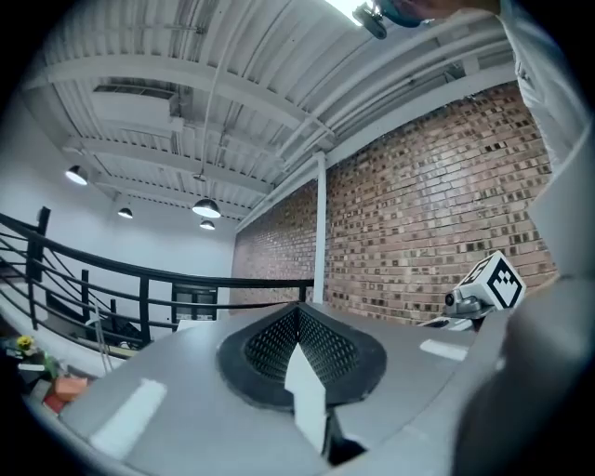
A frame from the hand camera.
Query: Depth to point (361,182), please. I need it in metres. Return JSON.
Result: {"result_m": 1.3}
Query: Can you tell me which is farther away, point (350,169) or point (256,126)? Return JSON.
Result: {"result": "point (256,126)"}
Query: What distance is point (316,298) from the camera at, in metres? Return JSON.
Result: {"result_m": 1.3}
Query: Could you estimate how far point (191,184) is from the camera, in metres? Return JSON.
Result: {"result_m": 3.3}
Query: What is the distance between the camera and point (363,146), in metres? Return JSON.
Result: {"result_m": 1.3}
